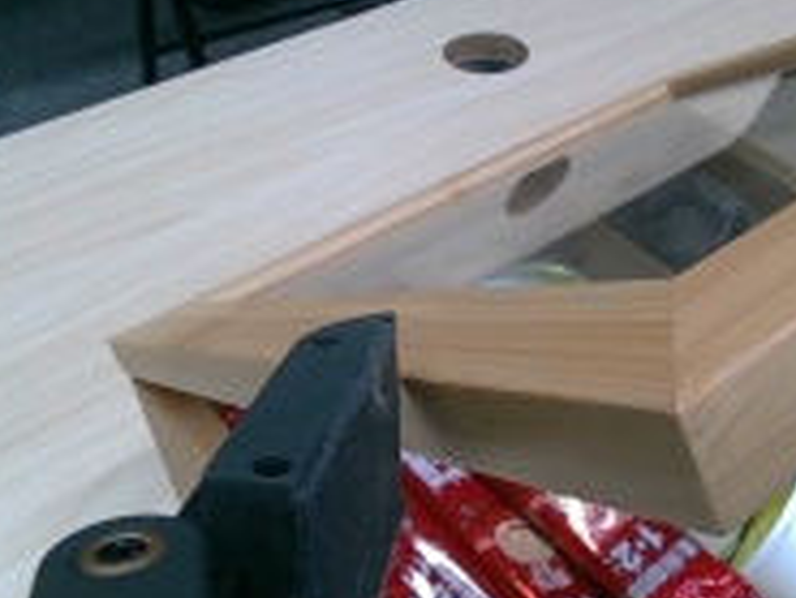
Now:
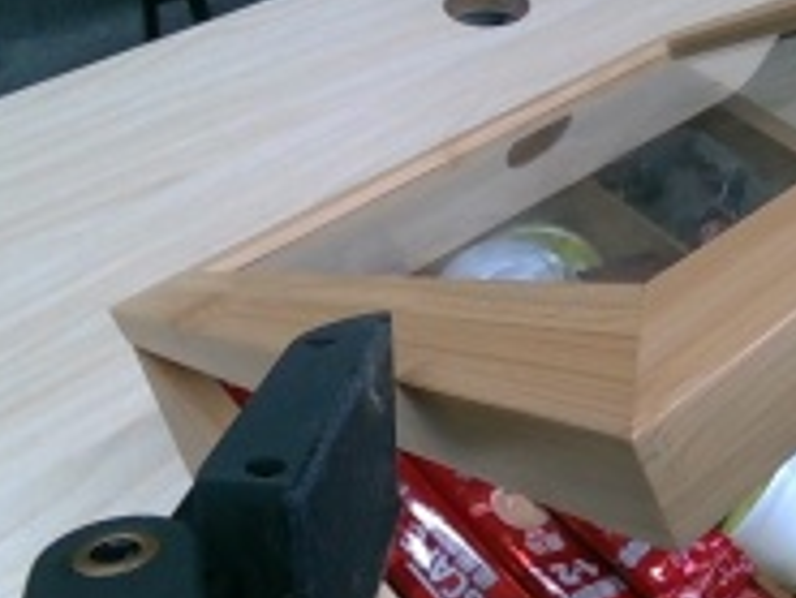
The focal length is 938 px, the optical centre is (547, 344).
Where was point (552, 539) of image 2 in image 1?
[559, 575]
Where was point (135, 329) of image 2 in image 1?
[134, 358]
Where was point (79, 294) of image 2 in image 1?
[76, 331]
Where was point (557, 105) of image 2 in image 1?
[558, 144]
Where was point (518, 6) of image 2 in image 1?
[516, 54]
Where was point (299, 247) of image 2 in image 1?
[301, 280]
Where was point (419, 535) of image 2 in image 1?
[422, 570]
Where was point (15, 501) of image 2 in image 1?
[2, 540]
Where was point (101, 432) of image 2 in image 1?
[93, 470]
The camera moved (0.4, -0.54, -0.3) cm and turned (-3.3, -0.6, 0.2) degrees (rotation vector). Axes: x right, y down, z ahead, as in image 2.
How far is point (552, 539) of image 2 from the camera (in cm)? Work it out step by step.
Match in image 1: (559, 575)
Lens distortion: small
Without the rotation = (559, 575) rotated by (3.3, 0.6, -0.2) degrees = (569, 518)
Disparity in y = 518 − 539 = -21 px
Pixels from centre = 518 − 344 = 174 px
Depth = (focal length × move down − pixels from centre × move ahead) ÷ disparity = (938 × (-0.54) − 174 × (-0.3)) ÷ (-21) = (-506.52 − (-52.2)) ÷ (-21) = -454.32 ÷ (-21) = 21.6 cm
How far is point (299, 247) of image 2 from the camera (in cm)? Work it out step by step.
Match in image 1: (301, 280)
Lens distortion: small
Without the rotation = (301, 280) rotated by (3.3, 0.6, -0.2) degrees = (310, 227)
Disparity in y = 227 − 247 = -20 px
Pixels from centre = 227 − 344 = -117 px
Depth = (focal length × move down − pixels from centre × move ahead) ÷ disparity = (938 × (-0.54) − (-117) × (-0.3)) ÷ (-20) = (-506.52 − 35.1) ÷ (-20) = -541.62 ÷ (-20) = 27.1 cm
